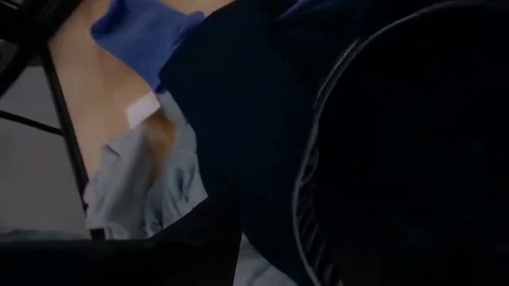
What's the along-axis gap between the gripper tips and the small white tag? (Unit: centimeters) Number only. 16.1
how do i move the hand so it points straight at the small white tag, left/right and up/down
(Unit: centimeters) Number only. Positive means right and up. -12.2, +0.0
